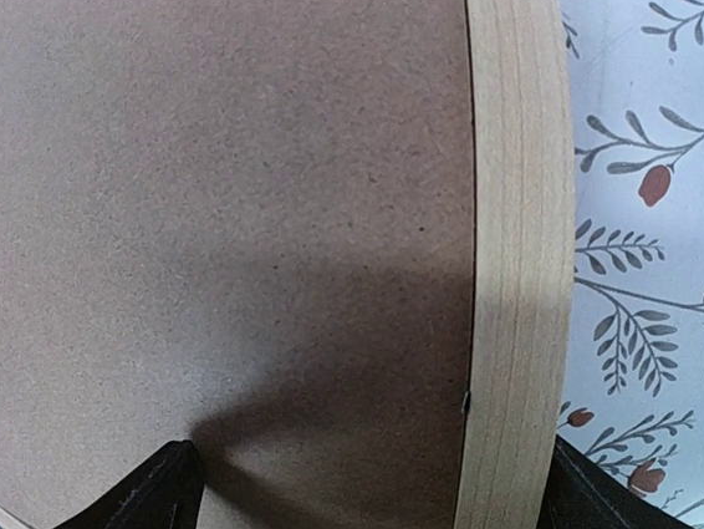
What's the distance to the surface at (565, 86) from the camera position? Use a full sentence.
Answer: The estimated depth of the surface at (565, 86) from the camera is 68mm.
What's the distance to the surface at (442, 183) from the camera position? Use a full sentence.
Answer: The estimated depth of the surface at (442, 183) from the camera is 85mm.
What's the distance to the surface at (157, 410) from the camera position? Use a full sentence.
Answer: The estimated depth of the surface at (157, 410) from the camera is 102mm.
What's the distance to the surface at (698, 311) from the camera position? Use a full sentence.
Answer: The estimated depth of the surface at (698, 311) from the camera is 82mm.
What's the distance to the surface at (126, 37) from the camera position? Use a full sentence.
Answer: The estimated depth of the surface at (126, 37) from the camera is 97mm.
What's the distance to the surface at (524, 393) from the camera position? Use a full sentence.
Answer: The estimated depth of the surface at (524, 393) from the camera is 76mm.
